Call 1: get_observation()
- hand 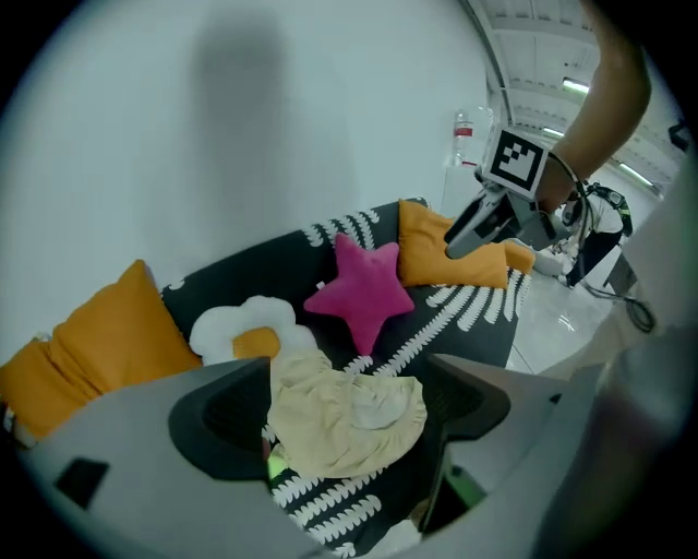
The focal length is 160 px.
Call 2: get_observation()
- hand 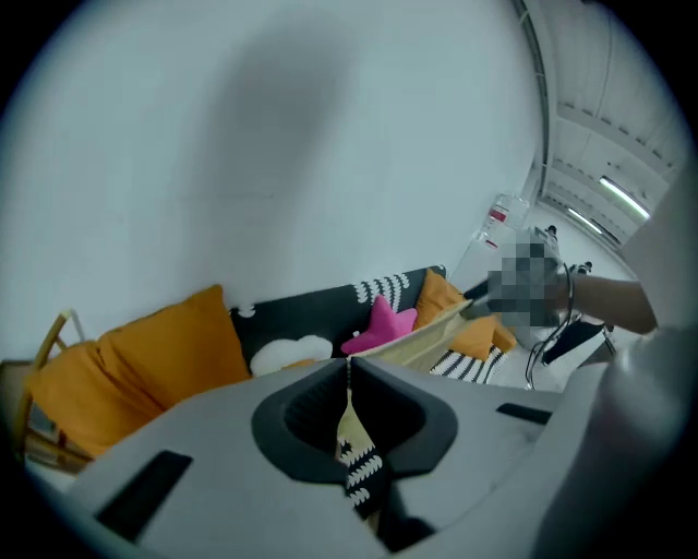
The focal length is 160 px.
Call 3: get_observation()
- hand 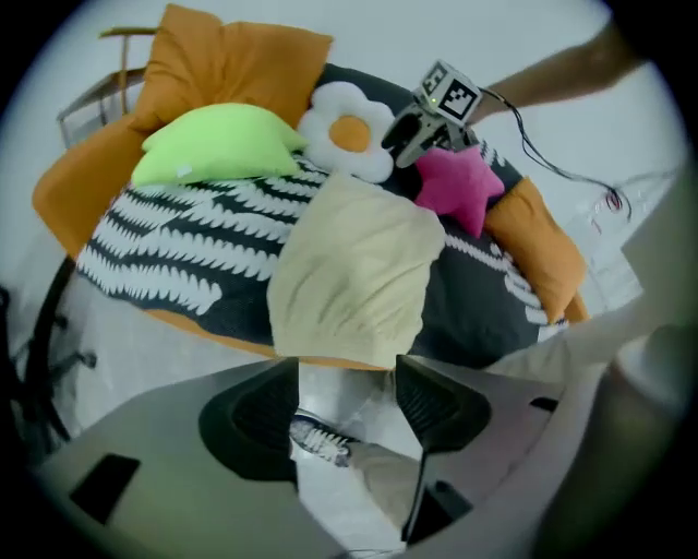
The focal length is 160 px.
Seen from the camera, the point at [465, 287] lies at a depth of 30.8 cm.
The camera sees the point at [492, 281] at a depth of 34.6 cm.
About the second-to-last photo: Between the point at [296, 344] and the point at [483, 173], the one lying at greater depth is the point at [483, 173].
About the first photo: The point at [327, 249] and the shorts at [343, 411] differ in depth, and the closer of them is the shorts at [343, 411].
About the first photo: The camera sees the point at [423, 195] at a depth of 90.4 cm.
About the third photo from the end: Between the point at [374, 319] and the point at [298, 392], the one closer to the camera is the point at [298, 392].
